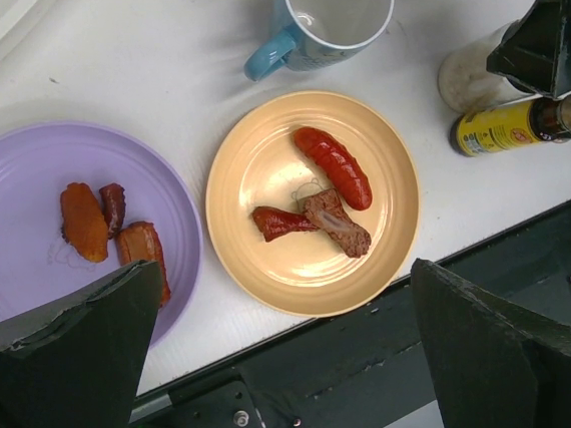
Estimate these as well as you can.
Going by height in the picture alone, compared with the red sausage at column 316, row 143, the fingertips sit lower.
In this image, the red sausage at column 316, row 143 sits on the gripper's right.
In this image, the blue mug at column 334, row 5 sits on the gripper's right.
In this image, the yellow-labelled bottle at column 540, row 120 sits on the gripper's right.
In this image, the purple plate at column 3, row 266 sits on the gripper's left.
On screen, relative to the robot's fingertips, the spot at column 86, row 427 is lower.
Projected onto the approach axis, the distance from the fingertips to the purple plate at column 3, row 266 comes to 0.104 m.
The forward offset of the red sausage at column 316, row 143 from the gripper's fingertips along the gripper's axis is 0.212 m.
